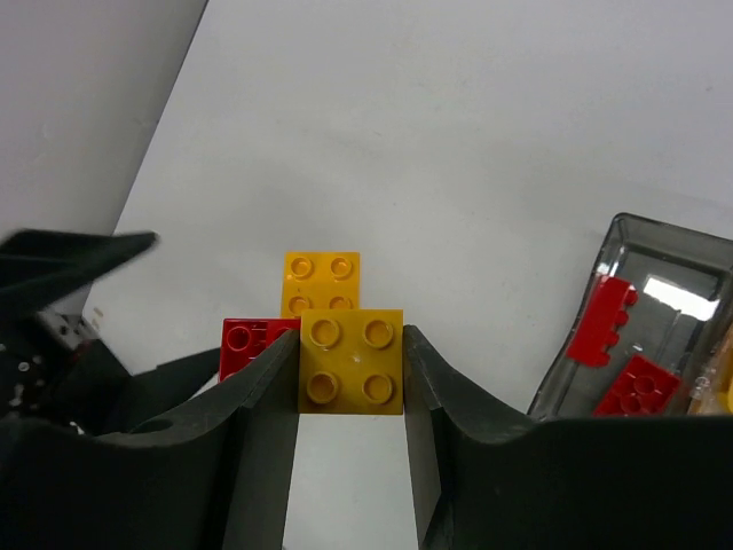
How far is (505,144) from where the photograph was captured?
39.5cm

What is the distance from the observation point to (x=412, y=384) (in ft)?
0.34

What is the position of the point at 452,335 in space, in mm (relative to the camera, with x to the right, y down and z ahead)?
(74, 50, 398)

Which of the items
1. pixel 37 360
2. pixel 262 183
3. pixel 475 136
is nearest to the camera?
pixel 37 360

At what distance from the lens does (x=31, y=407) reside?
24.5cm

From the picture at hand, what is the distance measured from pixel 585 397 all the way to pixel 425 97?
30.7cm

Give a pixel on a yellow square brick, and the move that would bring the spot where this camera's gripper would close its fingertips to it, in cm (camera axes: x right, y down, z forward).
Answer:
(352, 361), offset (0.0, 0.6, -1.3)

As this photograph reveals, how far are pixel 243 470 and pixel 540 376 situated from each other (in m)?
0.33

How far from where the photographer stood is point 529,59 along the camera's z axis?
0.40 meters

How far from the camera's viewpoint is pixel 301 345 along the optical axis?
13.9 centimetres

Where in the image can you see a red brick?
(254, 345)

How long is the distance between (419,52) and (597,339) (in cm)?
32.6

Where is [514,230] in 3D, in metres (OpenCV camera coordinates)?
(0.123, -0.040, 0.382)

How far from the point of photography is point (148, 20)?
0.70 meters

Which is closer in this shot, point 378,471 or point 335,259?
point 335,259

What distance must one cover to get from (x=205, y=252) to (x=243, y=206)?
3.28 inches

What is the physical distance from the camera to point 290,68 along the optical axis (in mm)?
551

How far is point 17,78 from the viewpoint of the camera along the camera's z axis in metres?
0.61

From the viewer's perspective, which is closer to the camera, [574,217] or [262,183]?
[574,217]
